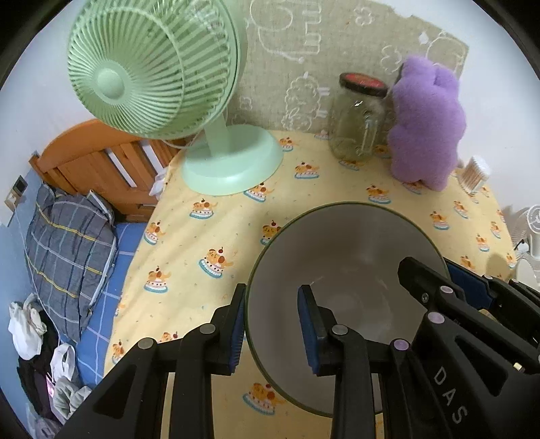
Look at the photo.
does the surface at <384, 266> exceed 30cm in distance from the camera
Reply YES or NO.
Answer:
NO
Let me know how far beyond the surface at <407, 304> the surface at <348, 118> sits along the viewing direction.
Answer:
about 13.0cm
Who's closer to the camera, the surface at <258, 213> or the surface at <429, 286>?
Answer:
the surface at <429, 286>
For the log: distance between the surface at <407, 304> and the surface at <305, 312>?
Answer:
about 7.9cm
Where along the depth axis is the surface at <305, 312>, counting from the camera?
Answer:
about 9.2cm
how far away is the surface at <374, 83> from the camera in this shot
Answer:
about 20.2cm
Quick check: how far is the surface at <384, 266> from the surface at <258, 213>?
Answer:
about 17.9cm
